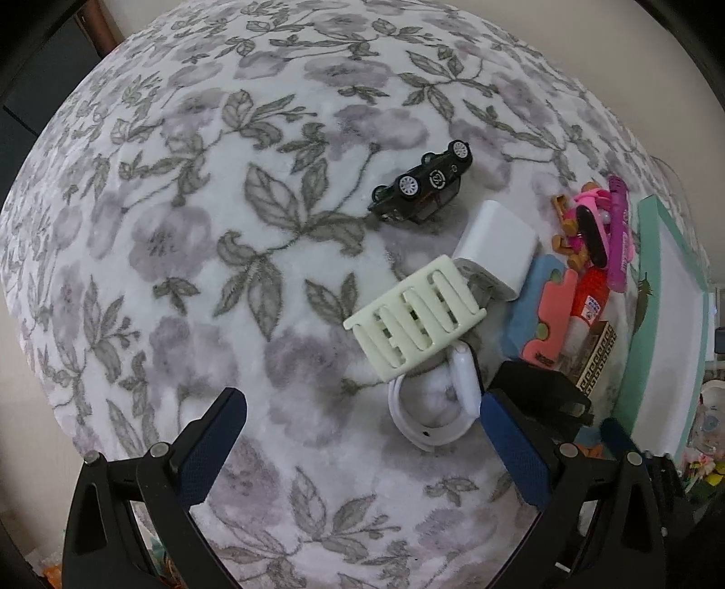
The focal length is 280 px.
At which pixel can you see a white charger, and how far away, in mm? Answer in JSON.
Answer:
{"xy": [496, 247], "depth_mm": 132}

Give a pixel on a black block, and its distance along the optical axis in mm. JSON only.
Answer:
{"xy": [539, 394], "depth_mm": 108}

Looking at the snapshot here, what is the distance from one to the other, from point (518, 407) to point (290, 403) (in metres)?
0.120

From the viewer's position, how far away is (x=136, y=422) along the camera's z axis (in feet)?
0.435

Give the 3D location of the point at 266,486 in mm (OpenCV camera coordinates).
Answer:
(-57, 105, 136)

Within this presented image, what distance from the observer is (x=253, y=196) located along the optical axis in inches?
6.01

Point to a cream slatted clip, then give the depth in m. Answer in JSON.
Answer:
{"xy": [415, 324], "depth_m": 0.108}

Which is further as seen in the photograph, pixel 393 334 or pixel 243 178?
pixel 243 178

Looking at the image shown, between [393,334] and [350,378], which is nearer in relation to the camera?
[393,334]

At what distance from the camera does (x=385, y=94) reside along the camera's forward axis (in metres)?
0.167

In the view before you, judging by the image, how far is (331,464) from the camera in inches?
5.54

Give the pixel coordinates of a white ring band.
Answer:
(433,408)

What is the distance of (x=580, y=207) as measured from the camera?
0.129 metres

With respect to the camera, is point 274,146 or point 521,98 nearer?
point 274,146

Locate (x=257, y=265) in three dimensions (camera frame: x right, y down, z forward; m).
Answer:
(-0.059, -0.026, 0.149)

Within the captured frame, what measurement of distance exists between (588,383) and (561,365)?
2.7 centimetres

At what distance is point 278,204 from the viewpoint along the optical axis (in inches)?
6.03

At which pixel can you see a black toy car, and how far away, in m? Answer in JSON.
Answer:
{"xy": [422, 181], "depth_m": 0.128}

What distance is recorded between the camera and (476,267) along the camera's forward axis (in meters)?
0.135

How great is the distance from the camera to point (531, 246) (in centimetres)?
13.4

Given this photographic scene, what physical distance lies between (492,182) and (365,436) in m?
0.184

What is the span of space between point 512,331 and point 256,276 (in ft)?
0.486
